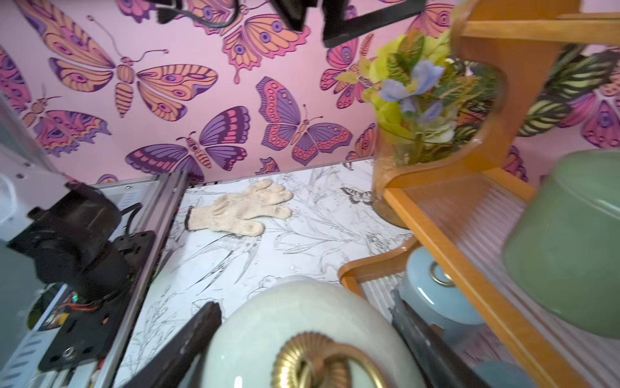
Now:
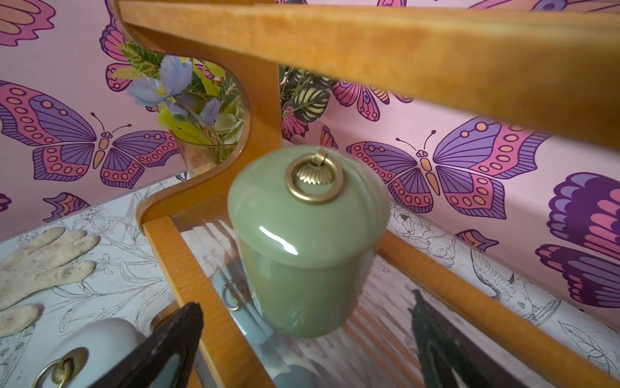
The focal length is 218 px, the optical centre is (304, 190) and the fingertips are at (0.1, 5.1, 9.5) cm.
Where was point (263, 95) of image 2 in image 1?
[519, 99]
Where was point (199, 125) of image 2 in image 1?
[417, 122]
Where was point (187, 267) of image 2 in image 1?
[432, 229]
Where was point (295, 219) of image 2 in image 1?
out of view
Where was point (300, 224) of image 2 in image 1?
out of view
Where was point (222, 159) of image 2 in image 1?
[418, 154]
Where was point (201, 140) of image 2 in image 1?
[410, 135]
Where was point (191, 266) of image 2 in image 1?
[435, 230]
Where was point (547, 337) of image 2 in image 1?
out of view
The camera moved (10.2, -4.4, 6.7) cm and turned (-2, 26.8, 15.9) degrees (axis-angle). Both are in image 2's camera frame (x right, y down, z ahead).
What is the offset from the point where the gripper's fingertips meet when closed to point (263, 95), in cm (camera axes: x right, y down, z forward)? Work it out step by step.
Match in image 1: (519, 99)
Lens distortion: small
Without the rotation = (519, 99) rotated by (2, -26.8, -15.9) degrees = (353, 82)
Parallax in x = 353 − 263 = 90 px
Pixels from centre = 353 − 304 = 49 px
Depth = (focal length × move right − pixels from centre × move ahead) ÷ parallax = (218 × 10.2 − 49 × 6.7) ÷ 90 = (2223.6 − 328.3) ÷ 90 = 1895.3 ÷ 90 = 21.1 cm
Right of the camera ≈ -3.9 cm
Down from the camera ≈ -8.6 cm
Offset = (right, down, depth) − fingertips = (-3.9, -8.6, 21.1) − (0.1, 5.1, 9.5) = (-4.0, -13.7, 11.6) cm
Between the fingers? no
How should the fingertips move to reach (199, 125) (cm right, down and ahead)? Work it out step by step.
Match in image 1: (417, 122)
Lens distortion: small
Without the rotation = (417, 122) rotated by (2, -26.8, -15.9) degrees = (287, 108)
Parallax in x = 287 − 199 = 88 px
Pixels from centre = 287 − 304 = -17 px
Depth = (focal length × move right − pixels from centre × move ahead) ÷ parallax = (218 × 10.2 − (-17) × 6.7) ÷ 88 = (2223.6 − (-113.9)) ÷ 88 = 2337.5 ÷ 88 = 26.6 cm
Right of the camera ≈ -12.8 cm
Down from the camera ≈ -7.4 cm
Offset = (right, down, depth) − fingertips = (-12.8, -7.4, 26.6) − (0.1, 5.1, 9.5) = (-12.9, -12.5, 17.1) cm
Between the fingers? no
